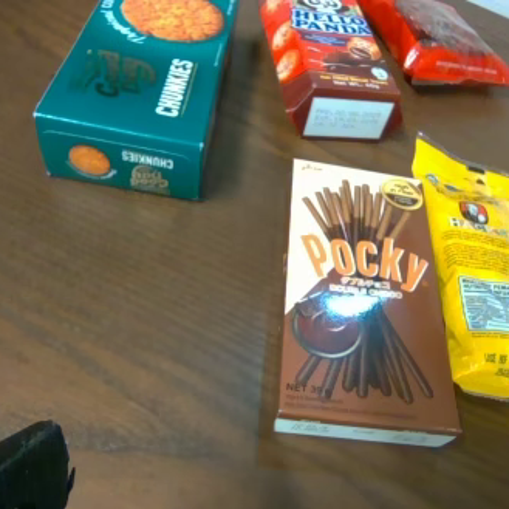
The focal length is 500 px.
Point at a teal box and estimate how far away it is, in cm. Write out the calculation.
Location: (124, 116)
Edges: (57, 72), (215, 101)
Apparent span = √((215 - 57)² + (101 - 72)²) = 161 px
Real span ≈ 7.9 cm
Distance from the camera = focal length × real span / apparent span = 500 × 7.9 / 161 = 24.5 cm
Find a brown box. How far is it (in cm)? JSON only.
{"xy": [364, 358], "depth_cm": 21.5}
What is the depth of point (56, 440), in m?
0.093
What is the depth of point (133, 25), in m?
0.282
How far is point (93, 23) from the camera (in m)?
0.277
